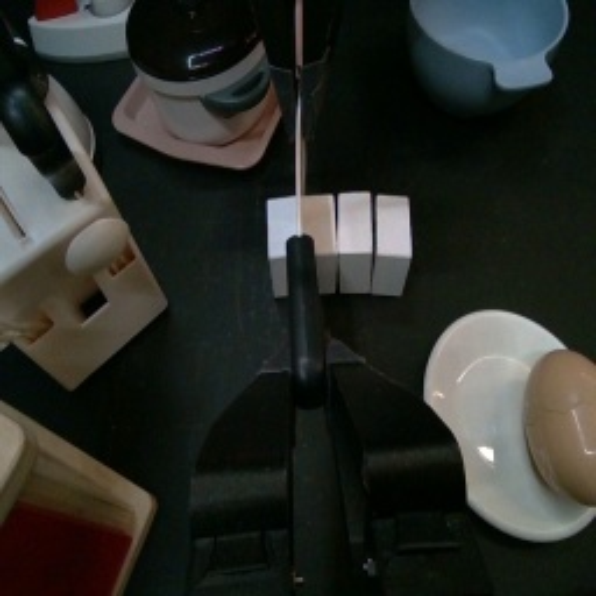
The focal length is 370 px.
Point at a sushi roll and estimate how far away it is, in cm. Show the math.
Position in the image: (357, 240)
Endpoints: (338, 242), (371, 242)
Span in pixels = 371 - 338 = 33 px
Physical span ≈ 1.8 cm
Distance = focal length · physical span / span in pixels = 370 · 1.8 / 33 = 20.2 cm
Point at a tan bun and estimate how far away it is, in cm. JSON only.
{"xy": [559, 408], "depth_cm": 15.9}
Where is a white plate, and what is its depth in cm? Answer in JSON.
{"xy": [478, 408], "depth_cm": 18.8}
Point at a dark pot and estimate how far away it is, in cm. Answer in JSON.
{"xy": [206, 71], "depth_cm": 22.7}
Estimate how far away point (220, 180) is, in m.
0.263
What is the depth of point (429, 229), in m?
0.238
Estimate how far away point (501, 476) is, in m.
0.174
